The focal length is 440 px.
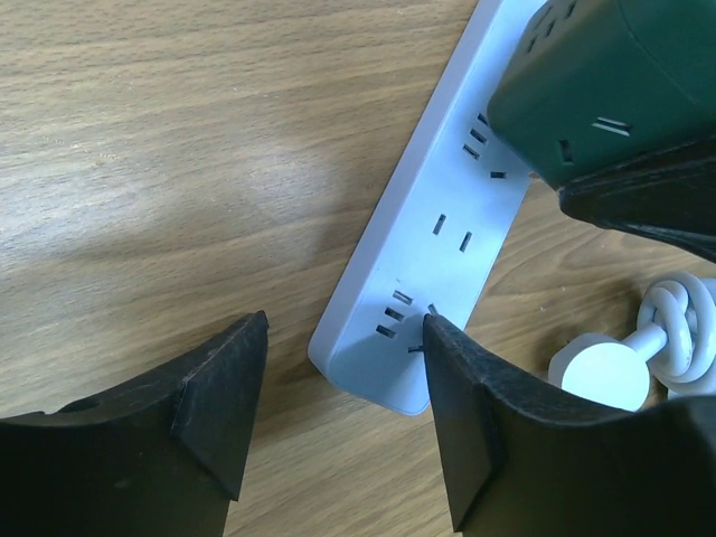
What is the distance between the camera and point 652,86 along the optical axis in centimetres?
9.0

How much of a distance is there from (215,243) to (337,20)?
3.67 inches

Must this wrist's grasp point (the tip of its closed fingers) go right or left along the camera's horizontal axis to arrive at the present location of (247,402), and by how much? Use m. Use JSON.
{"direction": "left", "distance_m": 0.026}

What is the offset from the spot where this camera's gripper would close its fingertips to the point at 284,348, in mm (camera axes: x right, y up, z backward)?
(-22, -11, -12)

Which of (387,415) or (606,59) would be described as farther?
(387,415)

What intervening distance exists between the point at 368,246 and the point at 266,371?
5.8 cm

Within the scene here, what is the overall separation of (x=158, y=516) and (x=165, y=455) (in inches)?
0.41

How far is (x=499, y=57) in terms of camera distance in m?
0.157

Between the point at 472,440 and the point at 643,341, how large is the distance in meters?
0.136

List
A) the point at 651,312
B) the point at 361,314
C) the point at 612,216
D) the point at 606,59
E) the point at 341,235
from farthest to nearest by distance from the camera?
the point at 651,312 → the point at 341,235 → the point at 361,314 → the point at 612,216 → the point at 606,59

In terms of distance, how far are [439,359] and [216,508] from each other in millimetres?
65

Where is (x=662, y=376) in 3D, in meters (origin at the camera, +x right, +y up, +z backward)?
(0.144, -0.049, -0.207)

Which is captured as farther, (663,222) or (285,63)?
(285,63)

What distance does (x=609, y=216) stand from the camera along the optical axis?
113 mm

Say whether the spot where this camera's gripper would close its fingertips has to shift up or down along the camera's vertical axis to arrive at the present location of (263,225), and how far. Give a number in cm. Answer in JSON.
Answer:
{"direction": "up", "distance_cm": 3.4}

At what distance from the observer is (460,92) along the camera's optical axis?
0.152 metres

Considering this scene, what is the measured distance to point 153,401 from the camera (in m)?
0.076

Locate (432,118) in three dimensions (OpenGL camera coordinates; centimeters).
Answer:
(2.6, 5.8, -16.1)

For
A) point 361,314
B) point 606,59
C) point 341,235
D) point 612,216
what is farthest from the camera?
point 341,235

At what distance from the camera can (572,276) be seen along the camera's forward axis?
217 mm

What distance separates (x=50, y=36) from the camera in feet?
0.415

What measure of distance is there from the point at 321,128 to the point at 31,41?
89 millimetres

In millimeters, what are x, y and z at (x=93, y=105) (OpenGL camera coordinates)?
(-82, 51, -132)

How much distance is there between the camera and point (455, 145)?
153 millimetres

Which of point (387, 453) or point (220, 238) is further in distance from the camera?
point (387, 453)

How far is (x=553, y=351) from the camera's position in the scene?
8.49 inches

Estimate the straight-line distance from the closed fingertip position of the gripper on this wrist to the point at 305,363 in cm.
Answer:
2.7
